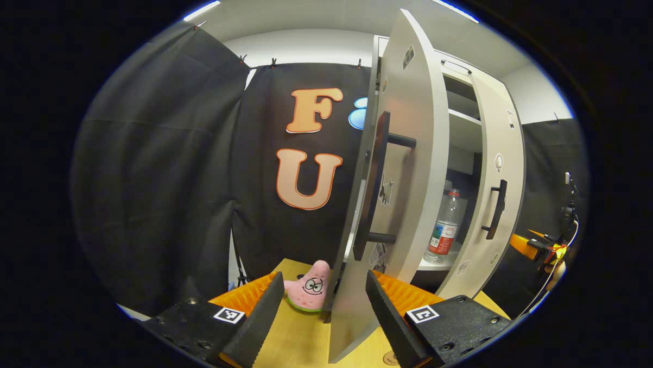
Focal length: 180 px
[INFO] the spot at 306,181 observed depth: 32.1 in.
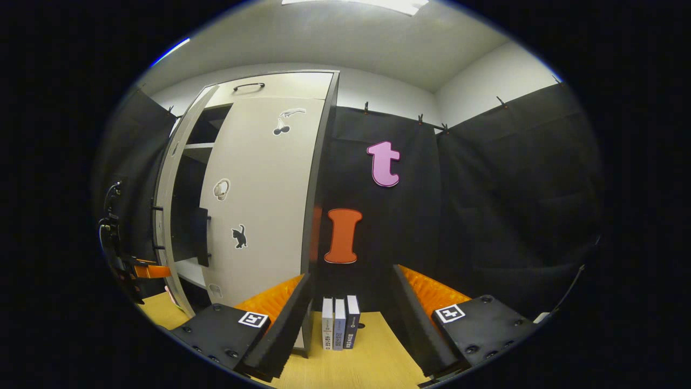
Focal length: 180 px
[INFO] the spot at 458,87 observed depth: 50.7 in.
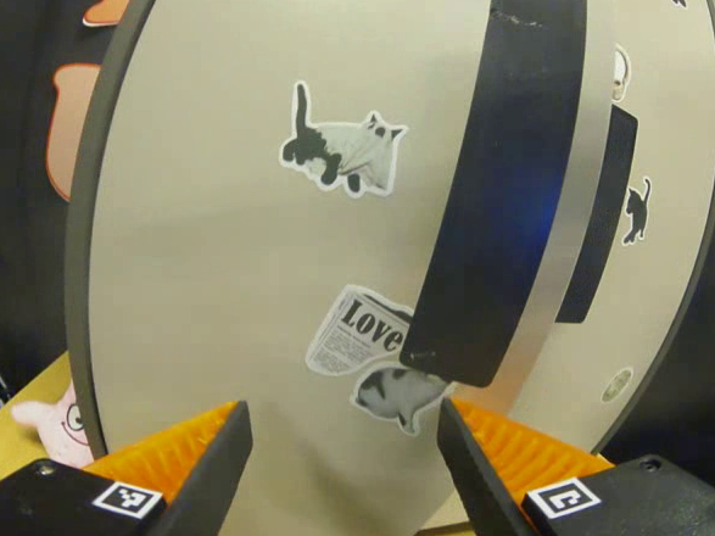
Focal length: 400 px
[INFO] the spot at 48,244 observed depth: 23.6 in.
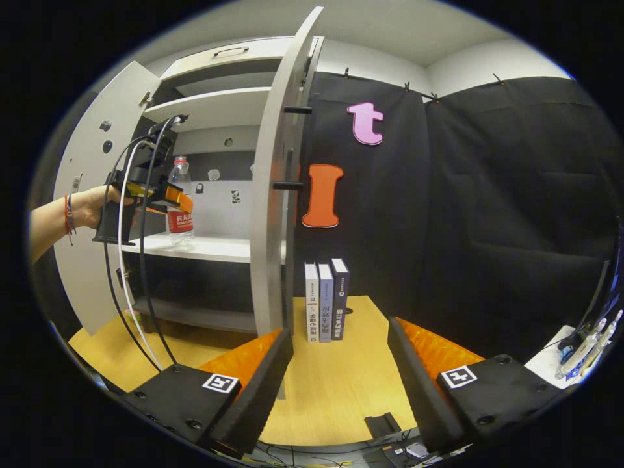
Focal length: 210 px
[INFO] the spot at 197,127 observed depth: 24.1 in.
